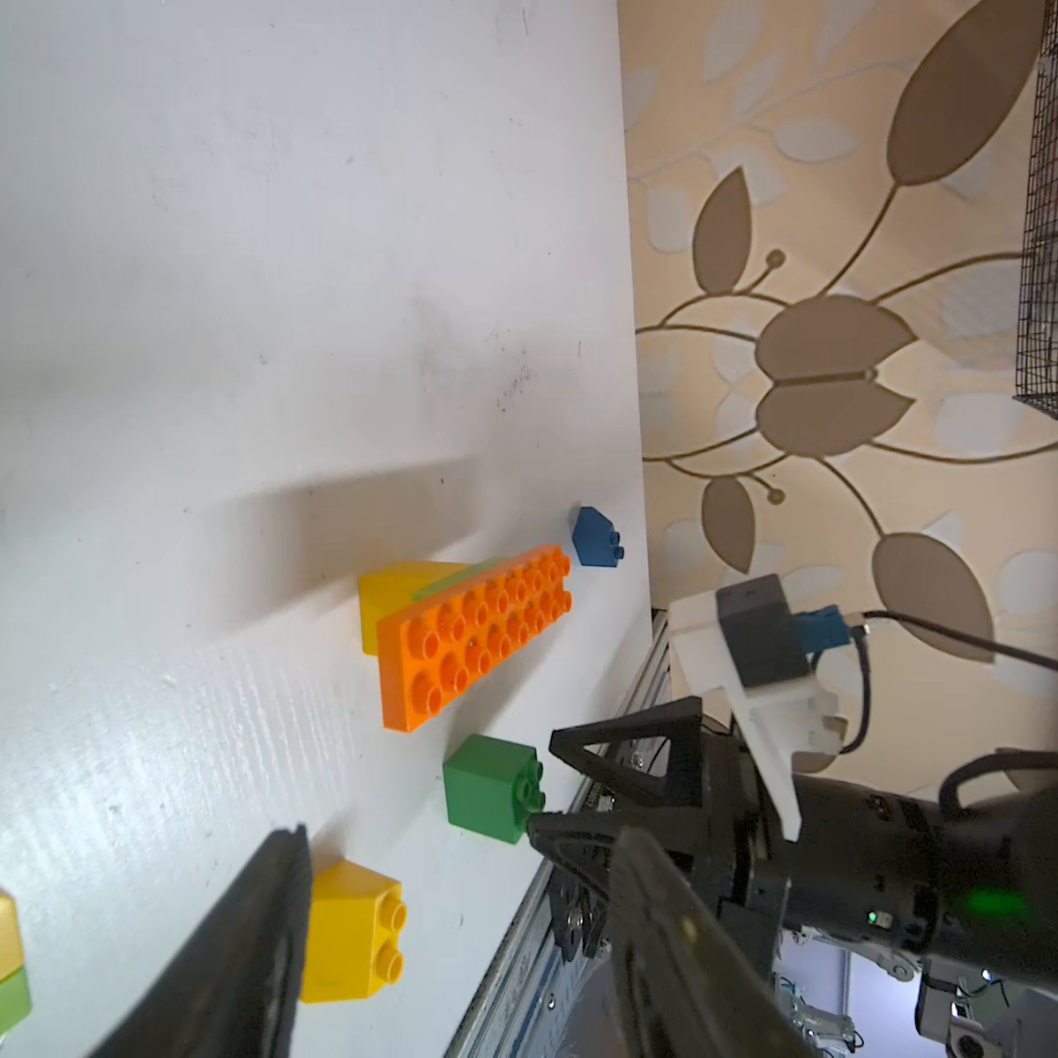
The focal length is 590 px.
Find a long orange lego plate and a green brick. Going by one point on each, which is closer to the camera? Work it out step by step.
Long orange lego plate: pixel (443, 641), depth ≈ 18.7 cm
Green brick: pixel (490, 773), depth ≈ 28.8 cm
Comparison: 18.7 < 28.8
Closer: long orange lego plate
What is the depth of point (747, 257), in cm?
60.8
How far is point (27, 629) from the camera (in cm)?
13.8
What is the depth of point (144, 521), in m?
0.162
